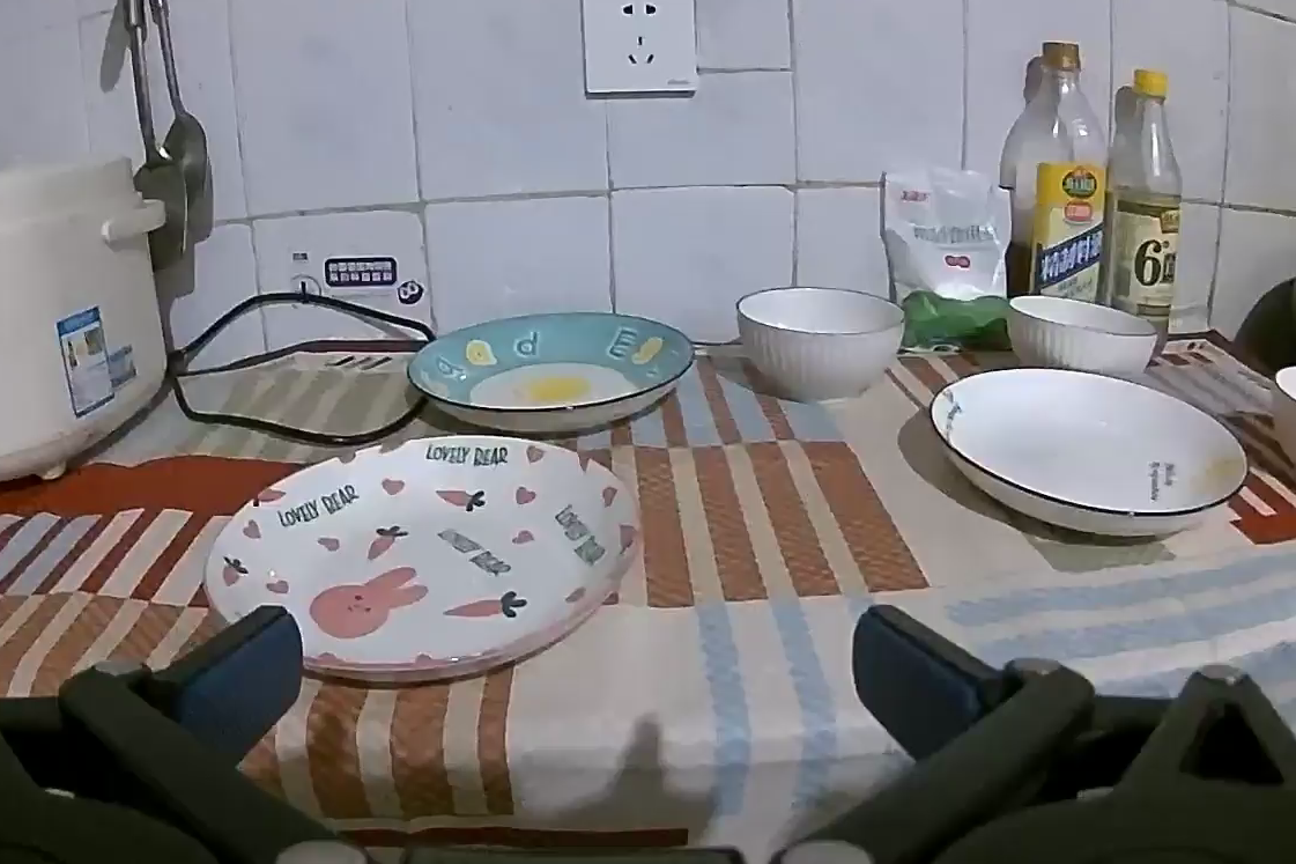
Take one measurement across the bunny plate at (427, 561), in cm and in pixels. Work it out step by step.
Physical size ≈ 19.1 cm
Edge pixels: (208, 591), (634, 530)
Size in pixels = √((634 − 208)² + (591 − 530)²) = 430 px
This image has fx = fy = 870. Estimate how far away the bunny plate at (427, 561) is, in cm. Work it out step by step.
Depth = focal length × physical size ÷ size in pixels = 870 × 19.1 ÷ 430 = 38.6 cm
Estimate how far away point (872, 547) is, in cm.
40.2
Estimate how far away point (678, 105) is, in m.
0.643
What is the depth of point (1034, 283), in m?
0.620
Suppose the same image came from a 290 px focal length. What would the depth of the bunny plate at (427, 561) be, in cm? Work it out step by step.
Depth = focal length × physical size ÷ size in pixels = 290 × 19.1 ÷ 430 = 12.9 cm
